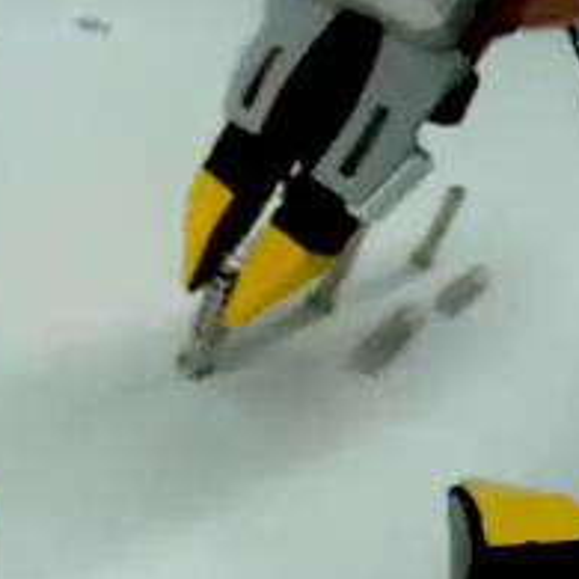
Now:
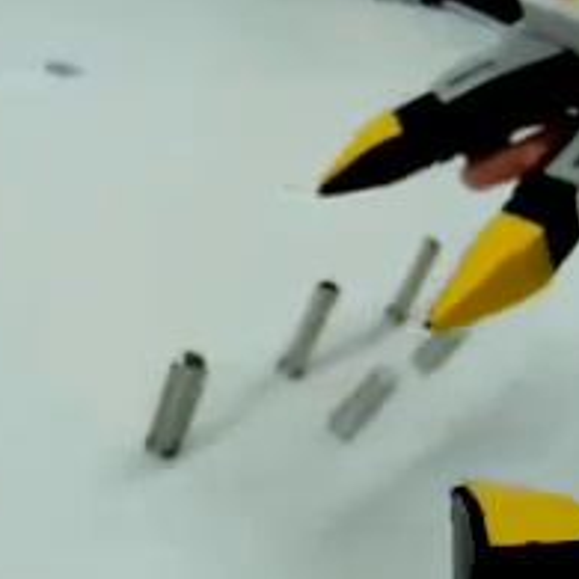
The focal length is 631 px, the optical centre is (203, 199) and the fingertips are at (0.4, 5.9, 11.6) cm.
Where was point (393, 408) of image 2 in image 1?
[416, 347]
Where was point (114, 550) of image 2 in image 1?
[130, 484]
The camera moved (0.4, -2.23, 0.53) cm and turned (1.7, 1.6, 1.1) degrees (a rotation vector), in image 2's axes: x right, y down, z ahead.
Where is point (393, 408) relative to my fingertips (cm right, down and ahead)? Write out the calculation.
In image 1: (416, 347)
Lens distortion: too large to triangulate
Depth: about 31.5 cm
Right of the camera: about 10.2 cm
Down from the camera: about 11.2 cm
From the fingertips = (right, down, depth) - fingertips = (10.2, 11.2, 31.5) - (0.4, 5.9, 11.6) = (9.8, 5.3, 19.9) cm
If I closed now, would that point be between the fingertips? no
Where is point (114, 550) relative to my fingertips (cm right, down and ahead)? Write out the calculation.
In image 1: (130, 484)
Lens distortion: too large to triangulate
Depth: about 21.5 cm
Right of the camera: about -3.4 cm
Down from the camera: about 13.6 cm
From the fingertips = (right, down, depth) - fingertips = (-3.4, 13.6, 21.5) - (0.4, 5.9, 11.6) = (-3.8, 7.7, 9.9) cm
If I closed now, would that point be between the fingertips? no
